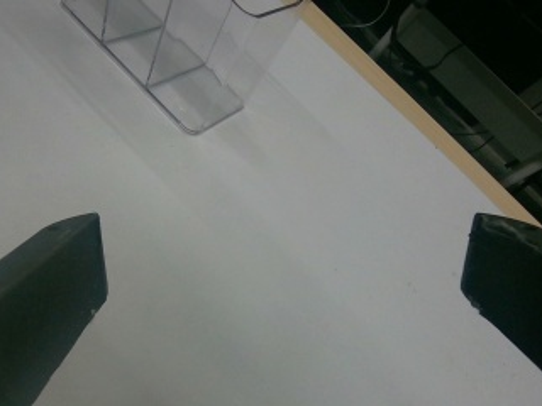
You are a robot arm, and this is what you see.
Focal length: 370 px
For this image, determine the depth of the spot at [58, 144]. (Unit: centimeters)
18.0 centimeters, roughly.
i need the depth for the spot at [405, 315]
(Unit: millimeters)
The camera is 236 millimeters from the spot at [405, 315].
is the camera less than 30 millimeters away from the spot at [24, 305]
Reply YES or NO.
NO
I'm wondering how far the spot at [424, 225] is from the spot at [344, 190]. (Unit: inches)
Around 2.9 inches.
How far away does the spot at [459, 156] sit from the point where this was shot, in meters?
The camera is 0.422 meters from the spot at [459, 156].
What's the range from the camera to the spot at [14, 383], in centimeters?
The camera is 5.7 centimeters from the spot at [14, 383].
